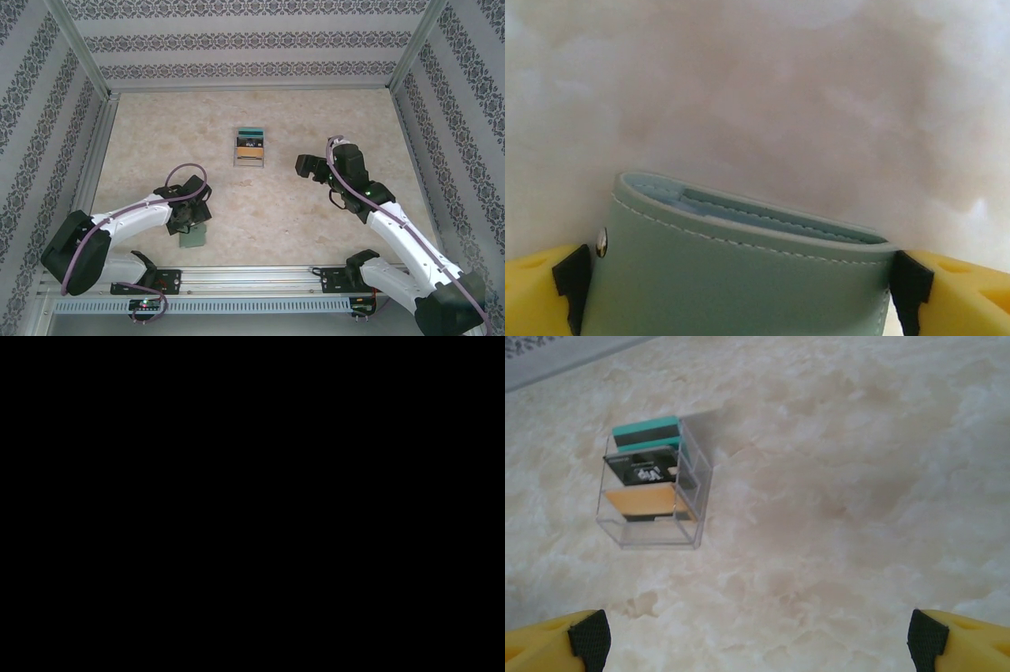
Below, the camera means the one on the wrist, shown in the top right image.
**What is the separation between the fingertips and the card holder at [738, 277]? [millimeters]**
22 mm.

